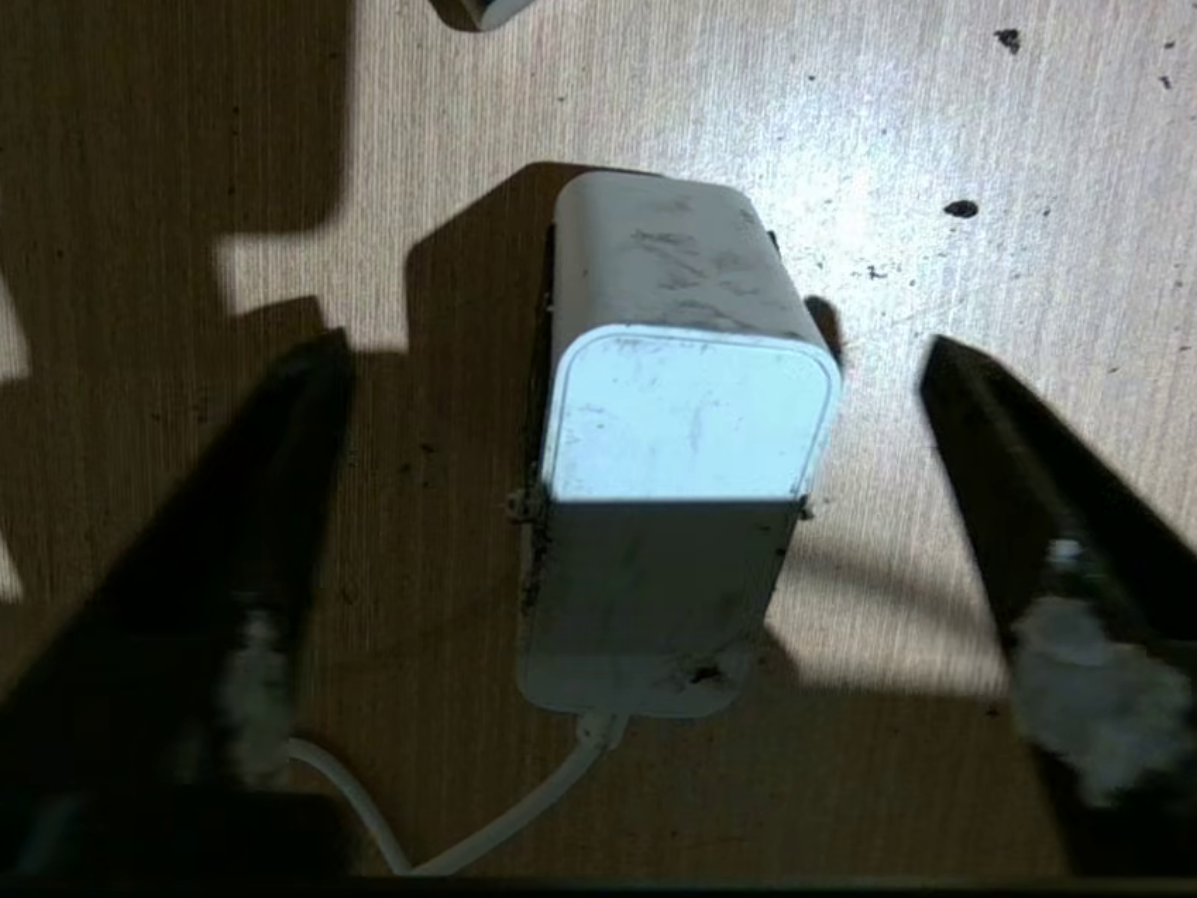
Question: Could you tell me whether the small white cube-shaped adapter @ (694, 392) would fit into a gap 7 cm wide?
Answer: yes

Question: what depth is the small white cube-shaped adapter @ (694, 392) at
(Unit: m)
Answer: The small white cube-shaped adapter @ (694, 392) sits about 0.090 m away.

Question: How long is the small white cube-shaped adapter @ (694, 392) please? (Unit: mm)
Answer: I make the small white cube-shaped adapter @ (694, 392) about 67 mm.

